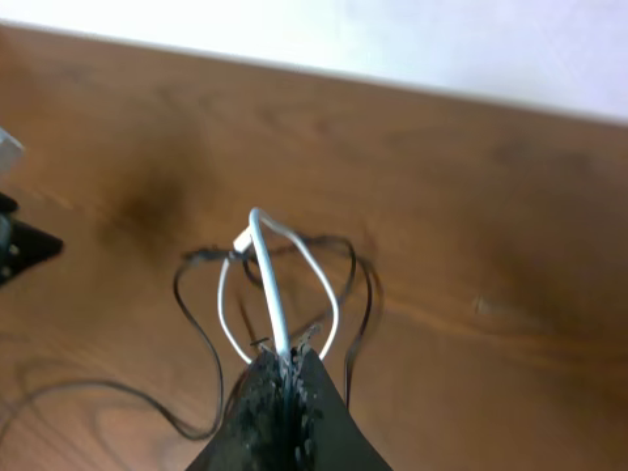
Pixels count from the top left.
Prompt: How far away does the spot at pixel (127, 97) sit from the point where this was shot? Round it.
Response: Approximately 28 inches

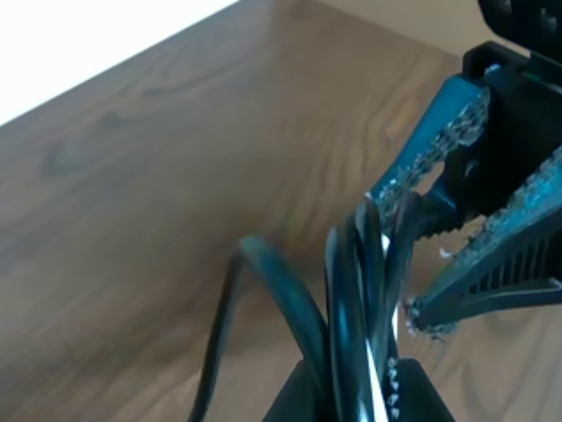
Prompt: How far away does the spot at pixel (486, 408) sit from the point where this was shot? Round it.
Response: Approximately 18 inches

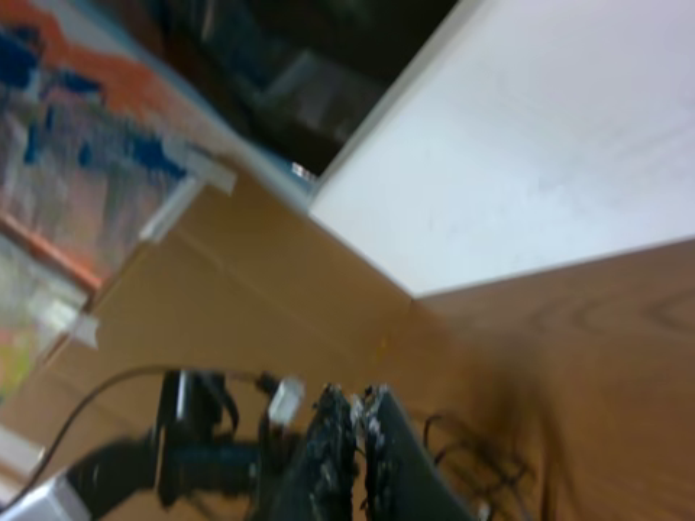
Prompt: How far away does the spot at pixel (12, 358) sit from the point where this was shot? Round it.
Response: Approximately 37 inches

